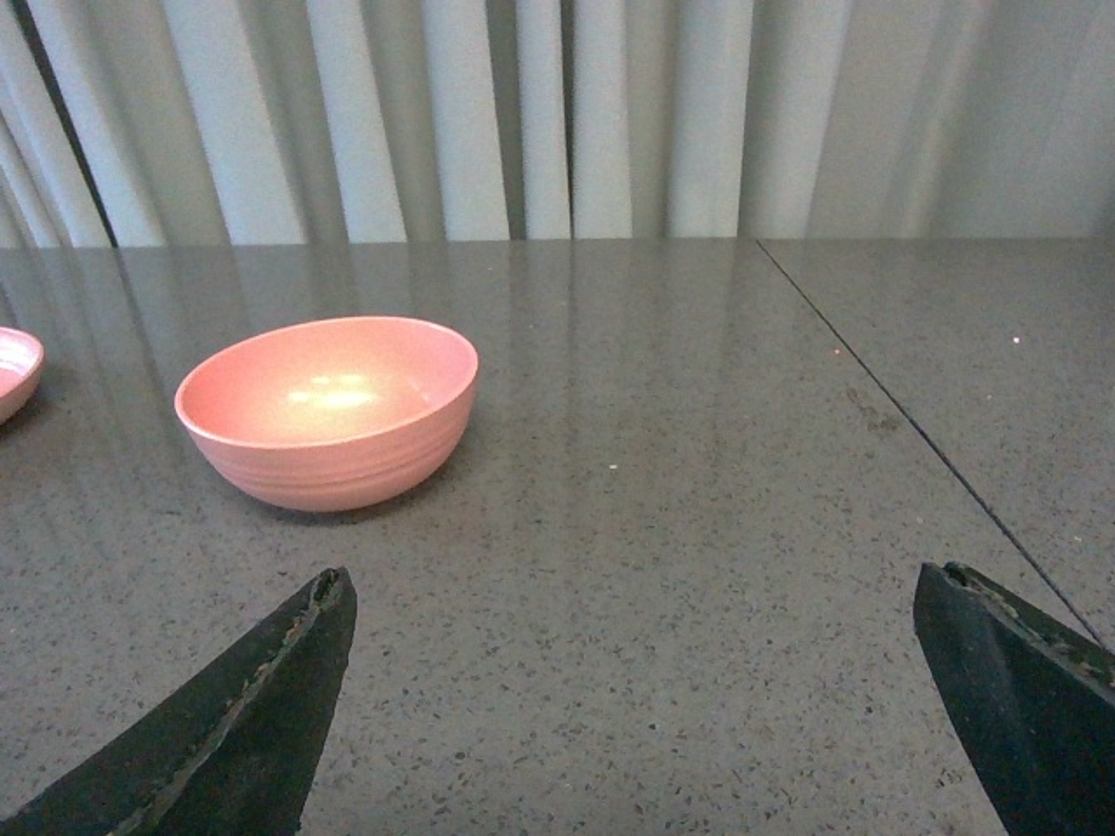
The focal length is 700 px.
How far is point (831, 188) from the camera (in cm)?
71.4
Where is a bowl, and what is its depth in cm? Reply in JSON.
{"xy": [326, 413], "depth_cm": 38.0}
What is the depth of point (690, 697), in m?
0.232
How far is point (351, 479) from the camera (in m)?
0.280
